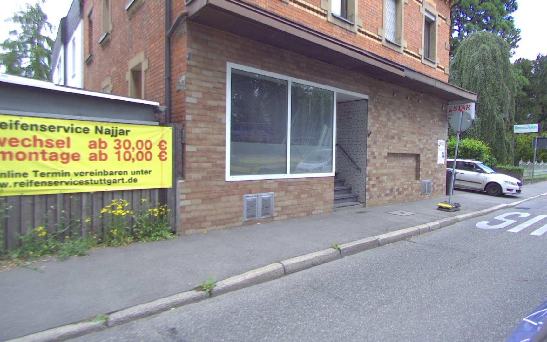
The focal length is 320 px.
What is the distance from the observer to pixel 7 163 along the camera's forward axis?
4.17m

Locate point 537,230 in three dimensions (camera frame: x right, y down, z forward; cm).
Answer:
(602, 130, 707)

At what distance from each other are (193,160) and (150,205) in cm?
102

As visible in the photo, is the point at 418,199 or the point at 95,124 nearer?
the point at 95,124

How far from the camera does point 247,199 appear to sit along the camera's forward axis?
6390 millimetres

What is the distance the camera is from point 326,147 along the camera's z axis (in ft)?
25.8

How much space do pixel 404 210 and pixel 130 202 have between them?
689cm

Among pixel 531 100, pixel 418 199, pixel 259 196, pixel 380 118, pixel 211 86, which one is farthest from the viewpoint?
pixel 531 100

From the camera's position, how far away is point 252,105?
1165cm

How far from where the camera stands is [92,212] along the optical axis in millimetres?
4760

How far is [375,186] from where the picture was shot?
30.4ft

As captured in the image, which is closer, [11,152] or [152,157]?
[11,152]

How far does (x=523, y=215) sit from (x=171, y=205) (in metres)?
9.90

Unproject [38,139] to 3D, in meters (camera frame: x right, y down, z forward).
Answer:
(-3.17, -0.41, 4.33)

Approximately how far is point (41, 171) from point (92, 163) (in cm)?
62

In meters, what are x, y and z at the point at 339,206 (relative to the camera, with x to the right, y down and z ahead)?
(1.73, 0.90, 8.24)

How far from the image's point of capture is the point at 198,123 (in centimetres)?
561

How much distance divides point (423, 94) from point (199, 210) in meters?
9.07

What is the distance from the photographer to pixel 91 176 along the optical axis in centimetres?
476

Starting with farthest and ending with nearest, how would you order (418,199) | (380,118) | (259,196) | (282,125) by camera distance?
(282,125) > (418,199) > (380,118) > (259,196)

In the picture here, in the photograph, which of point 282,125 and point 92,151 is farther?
point 282,125

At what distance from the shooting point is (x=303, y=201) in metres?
7.40

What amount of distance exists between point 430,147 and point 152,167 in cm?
997
